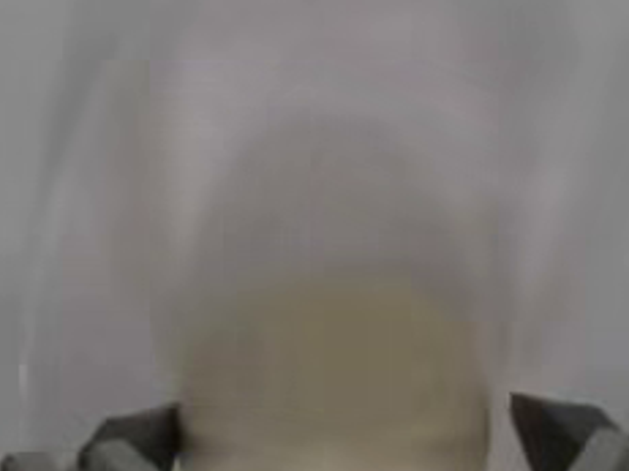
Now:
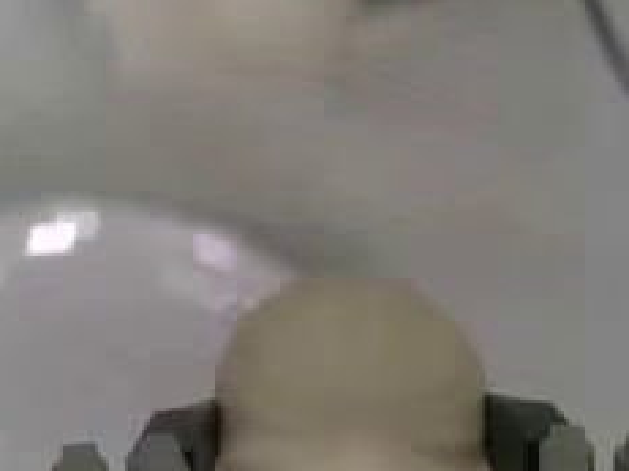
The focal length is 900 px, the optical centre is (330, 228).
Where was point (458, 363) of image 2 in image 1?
moved
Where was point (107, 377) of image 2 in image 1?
[626, 80]
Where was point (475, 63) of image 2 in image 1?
out of view
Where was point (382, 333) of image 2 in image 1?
moved
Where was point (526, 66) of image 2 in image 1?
out of view
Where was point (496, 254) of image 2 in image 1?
out of view
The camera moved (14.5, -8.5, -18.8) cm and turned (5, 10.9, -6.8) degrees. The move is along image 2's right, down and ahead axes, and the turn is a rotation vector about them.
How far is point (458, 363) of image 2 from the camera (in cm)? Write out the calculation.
Same point in image 1: it moved, so can't triangulate
Depth ~ 23.6 cm
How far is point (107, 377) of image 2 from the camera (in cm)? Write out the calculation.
Same point in image 1: (626, 80)
Lens distortion: small
With the camera's turn undone = (626, 80) rotated by (-5, -10.9, 6.8) degrees = (454, 189)
Parallax in x = 454 - 107 = 347 px
Pixels from centre = 454 - 330 = 124 px
Depth = (focal length * move right - pixels from centre * move ahead) / parallax = (900 * 14.5 - 124 * (-18.8)) / 347 = (13050 - (-2331.2)) / 347 = 15381.2 / 347 = 44.3 cm
